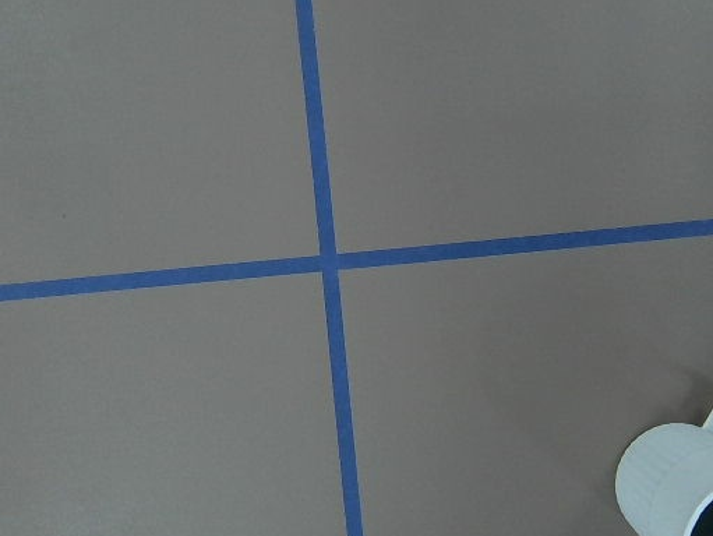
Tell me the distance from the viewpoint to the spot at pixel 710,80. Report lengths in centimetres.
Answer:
39.0
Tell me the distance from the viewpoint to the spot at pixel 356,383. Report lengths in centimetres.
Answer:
40.0
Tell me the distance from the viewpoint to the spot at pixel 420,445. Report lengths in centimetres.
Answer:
40.0
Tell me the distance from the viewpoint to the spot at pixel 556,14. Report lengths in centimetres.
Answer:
39.1
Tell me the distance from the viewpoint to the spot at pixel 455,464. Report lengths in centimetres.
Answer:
40.0
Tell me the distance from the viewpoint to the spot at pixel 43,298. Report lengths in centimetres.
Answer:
40.3
